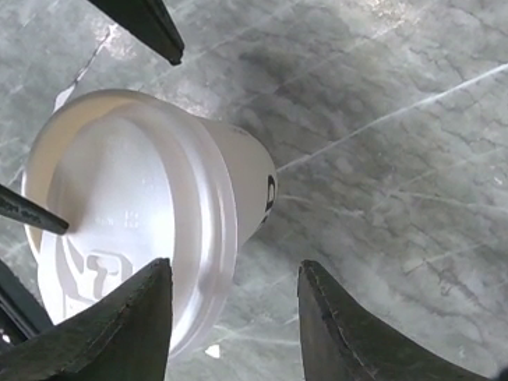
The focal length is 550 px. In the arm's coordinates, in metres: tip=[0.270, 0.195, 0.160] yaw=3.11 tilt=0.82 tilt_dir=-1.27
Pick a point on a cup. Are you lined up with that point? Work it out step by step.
Cup: pixel (148, 179)
Where the gripper would land if it went straight down: (340, 208)
Error right in the image: about -0.035 m
Error up in the image: about 0.024 m
Image right, in the arm's axes = (cos(yaw), sin(yaw)) = (cos(3.11), sin(3.11)) = (-1.000, 0.032)
Image up, in the arm's axes = (-sin(yaw), cos(yaw)) = (-0.032, -1.000)
Move = error right * image right + error up * image up = -0.035 * (-1.000, 0.032) + 0.024 * (-0.032, -1.000) = (0.034, -0.025) m
Target = tip + move = (0.270, 0.195) + (0.034, -0.025) = (0.304, 0.170) m
Distance to move = sqrt(0.034^2 + (-0.025)^2) = 0.042 m
Lined up (within 0.02 m)? 0.042 >= 0.02, so no
